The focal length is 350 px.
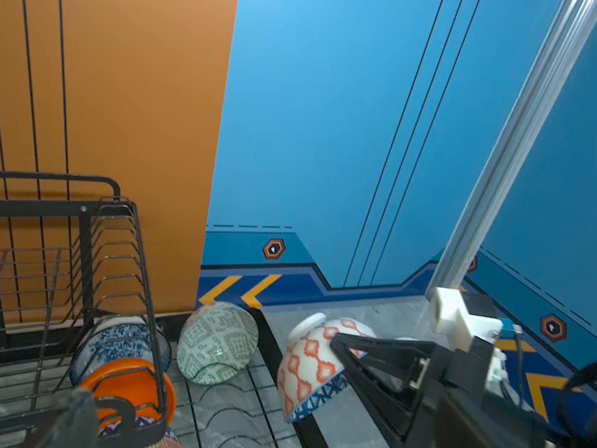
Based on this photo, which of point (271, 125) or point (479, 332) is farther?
point (271, 125)

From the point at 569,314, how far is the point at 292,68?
63.4cm

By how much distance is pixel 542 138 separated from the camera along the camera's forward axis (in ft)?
2.329

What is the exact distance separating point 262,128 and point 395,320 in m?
0.474

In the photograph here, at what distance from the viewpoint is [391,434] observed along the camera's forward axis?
250 millimetres

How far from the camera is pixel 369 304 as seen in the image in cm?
78.3

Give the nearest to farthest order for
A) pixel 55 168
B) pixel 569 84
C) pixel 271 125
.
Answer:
pixel 55 168 → pixel 271 125 → pixel 569 84

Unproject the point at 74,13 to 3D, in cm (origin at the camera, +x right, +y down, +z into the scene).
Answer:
(-26.0, -22.9, 37.5)

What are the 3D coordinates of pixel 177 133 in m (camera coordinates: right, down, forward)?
(-0.177, -0.123, 0.487)

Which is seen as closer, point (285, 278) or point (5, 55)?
point (5, 55)

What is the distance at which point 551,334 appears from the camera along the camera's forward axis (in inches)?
27.45

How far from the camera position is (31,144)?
1.375ft

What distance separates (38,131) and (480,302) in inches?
20.80

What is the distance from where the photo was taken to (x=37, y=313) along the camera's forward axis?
0.531m

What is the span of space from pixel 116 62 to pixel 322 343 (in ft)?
1.299

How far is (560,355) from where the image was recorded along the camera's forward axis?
684 mm

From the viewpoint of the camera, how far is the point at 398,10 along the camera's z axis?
1.752 feet
